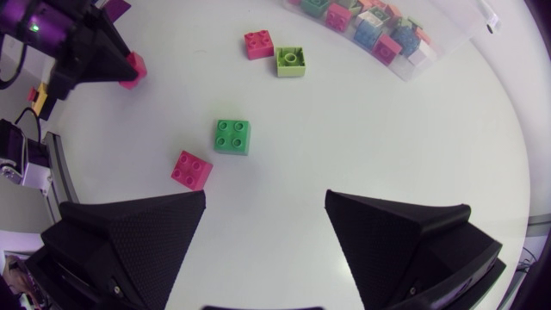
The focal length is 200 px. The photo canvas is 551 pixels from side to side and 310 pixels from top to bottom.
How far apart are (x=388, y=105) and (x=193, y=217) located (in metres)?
0.24

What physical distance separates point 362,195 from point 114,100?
1.197ft

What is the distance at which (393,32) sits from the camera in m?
0.17

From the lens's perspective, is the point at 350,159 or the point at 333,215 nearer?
the point at 333,215

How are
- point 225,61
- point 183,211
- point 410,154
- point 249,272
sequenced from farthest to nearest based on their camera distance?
point 225,61 → point 410,154 → point 249,272 → point 183,211

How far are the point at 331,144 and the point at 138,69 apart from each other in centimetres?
22.7

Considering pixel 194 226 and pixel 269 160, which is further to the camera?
pixel 269 160

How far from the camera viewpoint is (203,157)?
8.02 inches

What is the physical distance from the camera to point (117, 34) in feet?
0.48

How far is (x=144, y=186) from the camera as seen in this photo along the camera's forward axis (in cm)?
19.9

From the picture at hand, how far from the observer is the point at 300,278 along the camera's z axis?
0.17 meters

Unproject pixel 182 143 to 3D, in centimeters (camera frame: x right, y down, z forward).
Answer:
(-9.8, -0.2, 20.9)

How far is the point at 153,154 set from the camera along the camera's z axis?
0.682 ft

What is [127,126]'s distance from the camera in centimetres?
22.0

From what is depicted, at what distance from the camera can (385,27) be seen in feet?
0.56

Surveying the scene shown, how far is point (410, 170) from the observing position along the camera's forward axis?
18.7 cm

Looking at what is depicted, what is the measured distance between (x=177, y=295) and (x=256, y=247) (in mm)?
124

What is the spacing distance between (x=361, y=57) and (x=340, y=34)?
0.153 ft

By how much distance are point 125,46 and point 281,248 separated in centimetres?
28.3

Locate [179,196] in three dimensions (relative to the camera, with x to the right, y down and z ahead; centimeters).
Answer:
(-3.9, 2.3, 7.8)

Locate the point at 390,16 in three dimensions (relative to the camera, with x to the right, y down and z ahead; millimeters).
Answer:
(138, -144, 152)

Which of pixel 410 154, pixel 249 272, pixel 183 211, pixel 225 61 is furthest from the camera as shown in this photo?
pixel 225 61

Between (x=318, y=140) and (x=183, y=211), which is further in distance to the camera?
(x=318, y=140)
